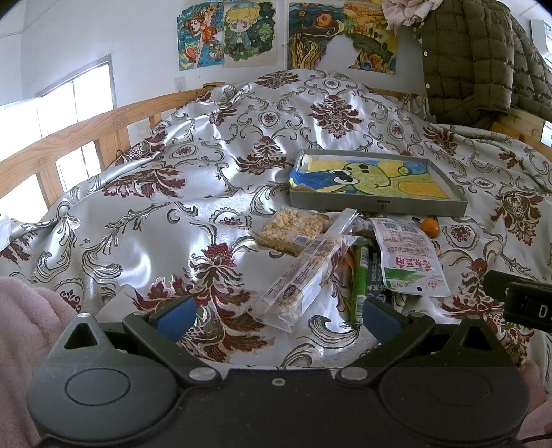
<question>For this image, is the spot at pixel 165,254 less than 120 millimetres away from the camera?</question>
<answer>No.</answer>
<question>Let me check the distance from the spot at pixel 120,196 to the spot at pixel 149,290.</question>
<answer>~15.3 centimetres.</answer>
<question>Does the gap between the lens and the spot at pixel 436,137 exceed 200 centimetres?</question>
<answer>No.</answer>
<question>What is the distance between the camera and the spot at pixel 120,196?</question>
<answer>~32.2 centimetres.</answer>
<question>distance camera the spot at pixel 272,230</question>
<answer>~35.3 centimetres.</answer>
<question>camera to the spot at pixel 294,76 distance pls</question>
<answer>~81.8 centimetres.</answer>
